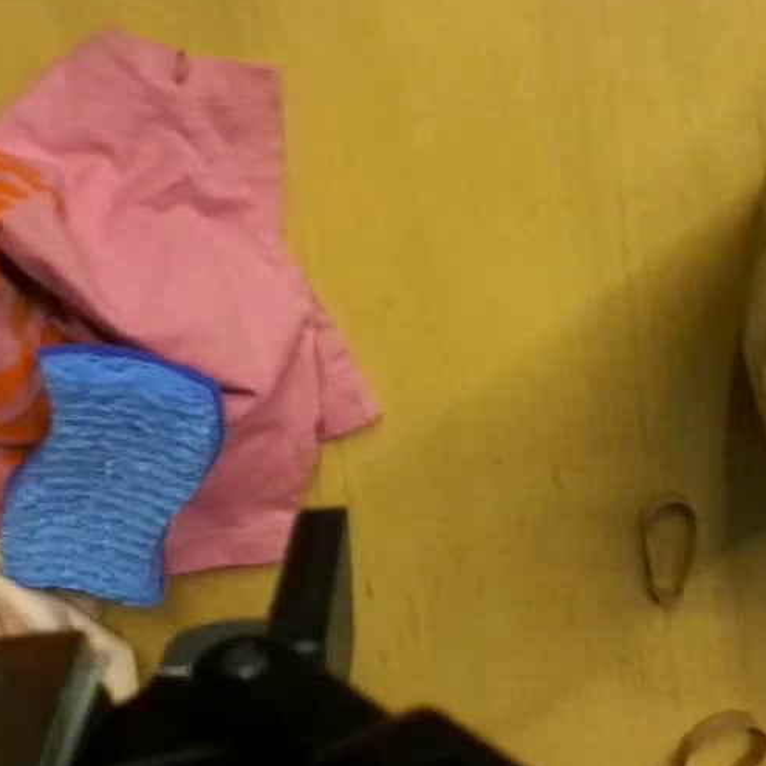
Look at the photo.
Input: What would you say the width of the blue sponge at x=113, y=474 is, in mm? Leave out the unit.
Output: 62
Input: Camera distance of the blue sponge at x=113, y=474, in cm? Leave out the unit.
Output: 42.3
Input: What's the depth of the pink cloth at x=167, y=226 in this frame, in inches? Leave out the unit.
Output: 17.5
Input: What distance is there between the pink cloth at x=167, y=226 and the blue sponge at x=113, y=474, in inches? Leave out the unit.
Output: 3.9
